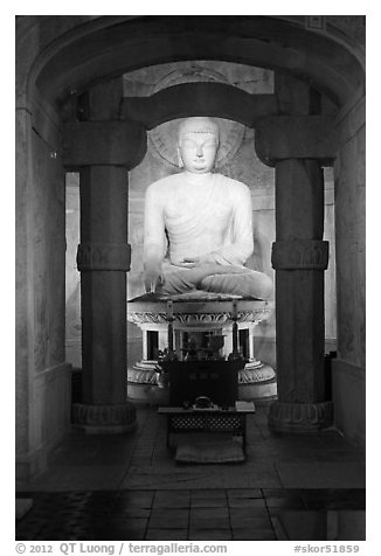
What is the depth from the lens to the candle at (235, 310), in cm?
771.7
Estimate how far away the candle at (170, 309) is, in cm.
773.0
